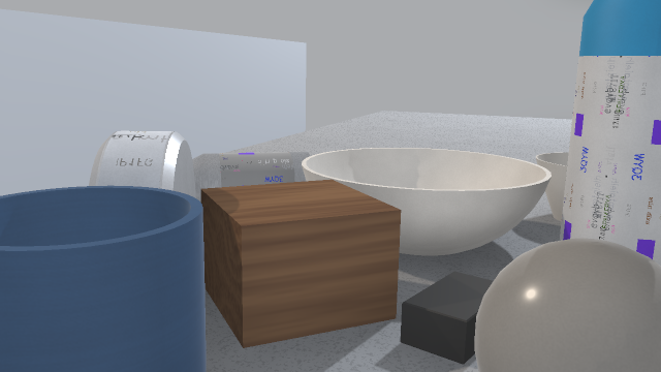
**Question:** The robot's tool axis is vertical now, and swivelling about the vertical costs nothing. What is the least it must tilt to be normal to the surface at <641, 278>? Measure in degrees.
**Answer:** 32 degrees

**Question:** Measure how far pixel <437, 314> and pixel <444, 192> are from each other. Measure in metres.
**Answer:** 0.091 meters

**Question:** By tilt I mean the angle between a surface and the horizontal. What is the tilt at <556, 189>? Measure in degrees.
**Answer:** 69 degrees

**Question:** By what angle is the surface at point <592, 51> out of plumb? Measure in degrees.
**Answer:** 1 degree

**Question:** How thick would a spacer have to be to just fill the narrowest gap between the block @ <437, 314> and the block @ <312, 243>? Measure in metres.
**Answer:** 0.014 meters

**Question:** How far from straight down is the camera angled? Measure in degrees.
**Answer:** 78 degrees

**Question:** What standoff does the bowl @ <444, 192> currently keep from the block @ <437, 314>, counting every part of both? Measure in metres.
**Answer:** 0.043 meters

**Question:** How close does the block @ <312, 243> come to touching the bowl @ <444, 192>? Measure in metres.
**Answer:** 0.005 meters

